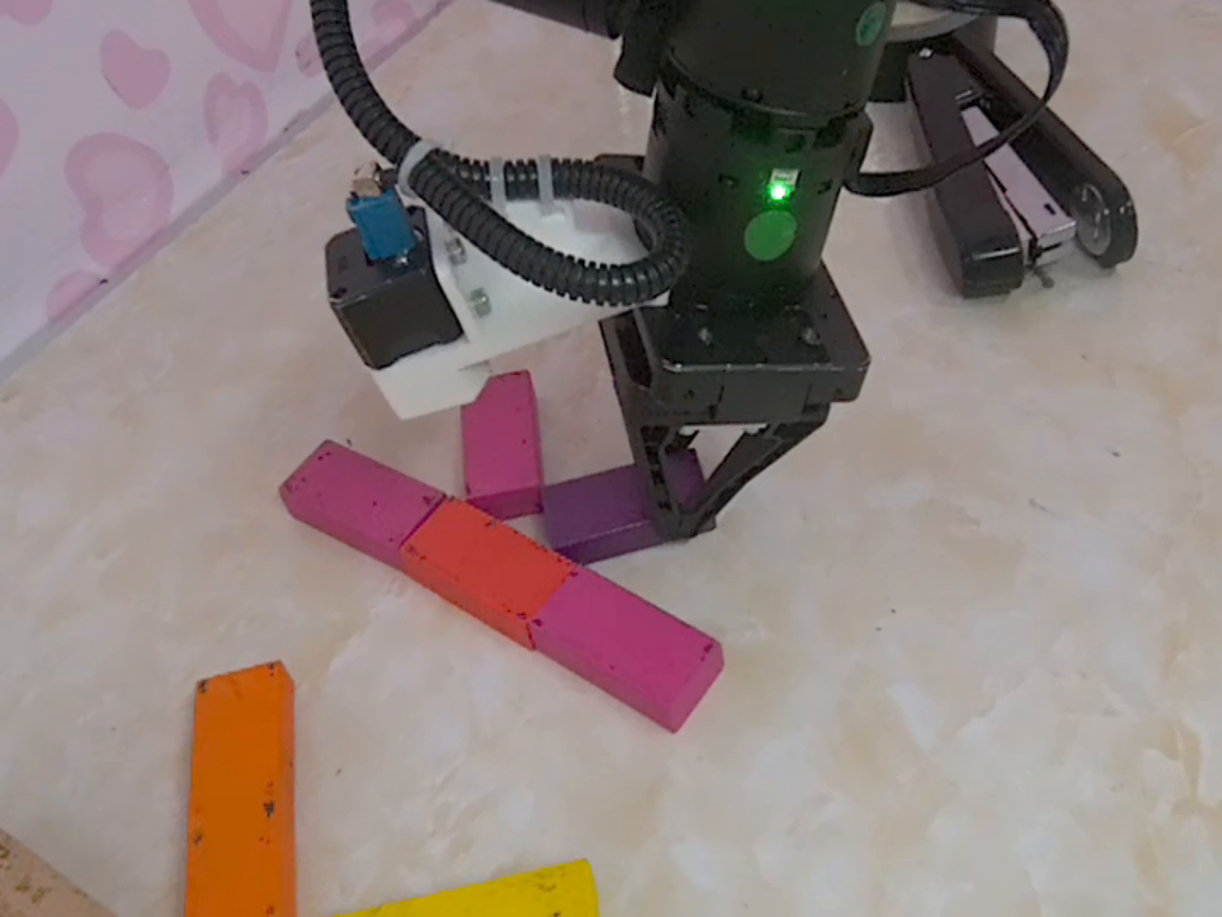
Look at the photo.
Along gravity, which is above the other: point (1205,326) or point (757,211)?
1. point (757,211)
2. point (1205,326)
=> 1. point (757,211)
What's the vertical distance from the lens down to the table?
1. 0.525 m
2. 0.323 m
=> 2. 0.323 m
